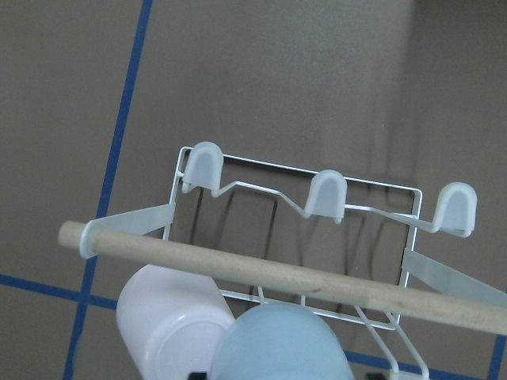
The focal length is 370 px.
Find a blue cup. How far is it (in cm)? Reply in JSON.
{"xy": [279, 340], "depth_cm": 14.8}
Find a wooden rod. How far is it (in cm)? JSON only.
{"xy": [219, 264], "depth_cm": 18.1}
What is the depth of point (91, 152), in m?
0.359
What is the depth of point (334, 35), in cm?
35.0
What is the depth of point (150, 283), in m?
0.239
